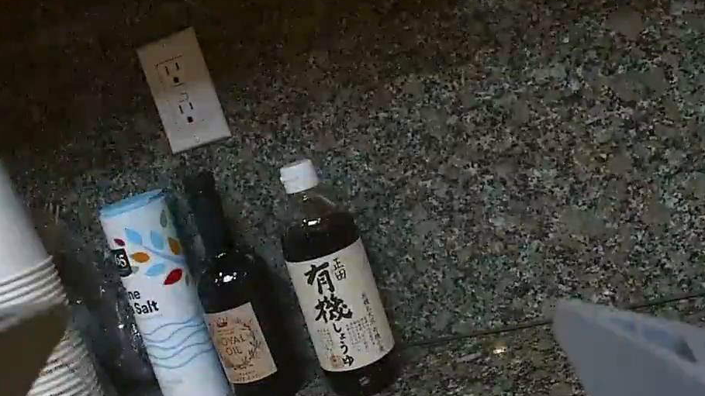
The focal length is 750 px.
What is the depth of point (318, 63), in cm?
68.3
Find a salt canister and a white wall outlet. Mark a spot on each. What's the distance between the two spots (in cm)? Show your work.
Salt canister: pixel (139, 226), depth ≈ 70.3 cm
White wall outlet: pixel (173, 66), depth ≈ 73.6 cm
Offset across the image ≈ 15.5 cm
Depth offset = 73.6 − 70.3 = 3.3 cm
Straight-line distance = √(offset across the image² + depth offset²) = √(15.5² + 3.3²) = 15.8 cm
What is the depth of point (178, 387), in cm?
70.6
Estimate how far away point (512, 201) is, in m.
0.644
